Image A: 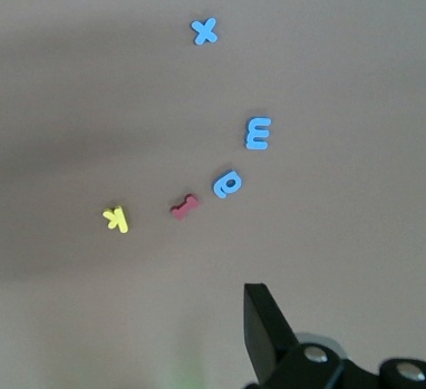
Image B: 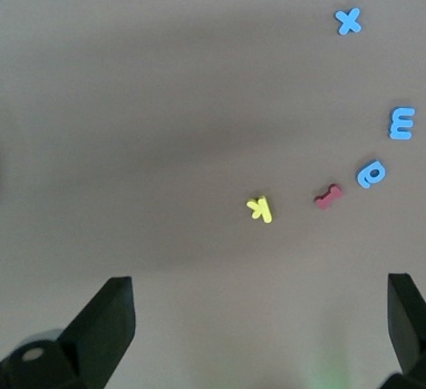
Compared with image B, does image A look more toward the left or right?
right

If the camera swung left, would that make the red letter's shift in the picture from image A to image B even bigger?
yes

